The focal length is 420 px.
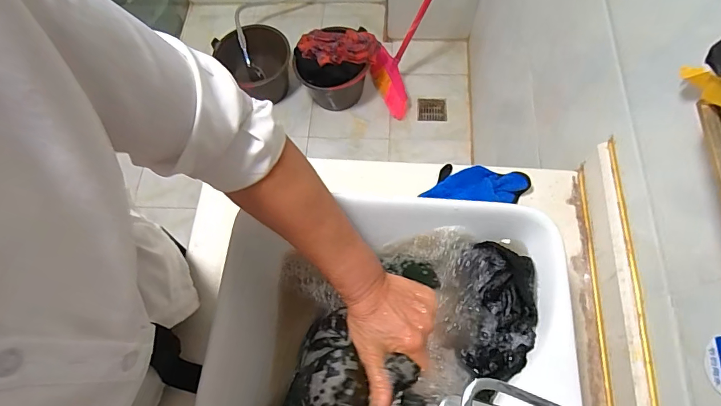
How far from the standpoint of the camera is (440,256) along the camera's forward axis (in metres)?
0.49

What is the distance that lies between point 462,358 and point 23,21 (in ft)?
1.43

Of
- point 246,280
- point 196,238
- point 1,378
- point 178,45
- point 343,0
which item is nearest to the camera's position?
point 1,378

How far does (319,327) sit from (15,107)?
1.159 feet

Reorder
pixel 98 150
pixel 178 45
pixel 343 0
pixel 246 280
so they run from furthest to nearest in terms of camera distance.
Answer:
pixel 343 0, pixel 246 280, pixel 178 45, pixel 98 150

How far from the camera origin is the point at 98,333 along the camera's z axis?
0.805 feet

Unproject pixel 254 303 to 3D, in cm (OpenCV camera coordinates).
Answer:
(-13.4, 12.7, 53.3)

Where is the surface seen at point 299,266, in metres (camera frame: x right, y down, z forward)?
(-0.077, 0.080, 0.533)

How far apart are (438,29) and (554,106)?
0.94 metres

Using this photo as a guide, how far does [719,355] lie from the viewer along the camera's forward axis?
0.37 m

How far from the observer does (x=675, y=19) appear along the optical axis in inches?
18.75

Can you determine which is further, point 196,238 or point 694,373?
point 196,238

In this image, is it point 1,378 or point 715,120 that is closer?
point 1,378

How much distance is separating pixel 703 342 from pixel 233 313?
0.50 meters

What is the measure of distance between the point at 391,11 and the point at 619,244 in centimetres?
132.2

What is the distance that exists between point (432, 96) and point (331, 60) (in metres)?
0.43

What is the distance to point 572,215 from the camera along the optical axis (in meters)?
0.60

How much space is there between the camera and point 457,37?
1.61 m

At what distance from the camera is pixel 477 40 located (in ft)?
4.89

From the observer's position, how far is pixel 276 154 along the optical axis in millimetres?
369

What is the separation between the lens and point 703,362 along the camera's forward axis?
383 millimetres

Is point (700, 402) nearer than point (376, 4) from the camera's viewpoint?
Yes

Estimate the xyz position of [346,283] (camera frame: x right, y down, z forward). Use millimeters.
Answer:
(-14, 83, 434)
